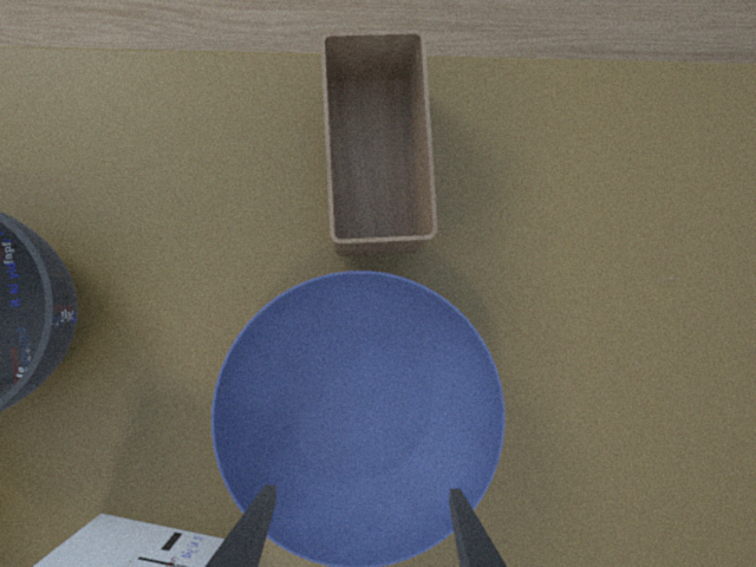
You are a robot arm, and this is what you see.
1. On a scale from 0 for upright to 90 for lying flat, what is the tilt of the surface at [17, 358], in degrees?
90 deg
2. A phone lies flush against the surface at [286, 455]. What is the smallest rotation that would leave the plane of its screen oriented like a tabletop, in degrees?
28 deg
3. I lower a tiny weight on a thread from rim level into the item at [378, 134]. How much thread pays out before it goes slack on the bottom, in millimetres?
60 mm
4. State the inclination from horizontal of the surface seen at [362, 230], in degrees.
0 deg
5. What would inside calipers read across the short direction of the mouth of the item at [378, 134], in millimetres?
57 mm
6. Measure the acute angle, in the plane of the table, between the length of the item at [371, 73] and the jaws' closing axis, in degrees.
86 deg
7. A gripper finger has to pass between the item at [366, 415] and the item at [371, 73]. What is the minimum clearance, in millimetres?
15 mm
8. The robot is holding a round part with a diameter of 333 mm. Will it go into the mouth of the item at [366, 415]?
No
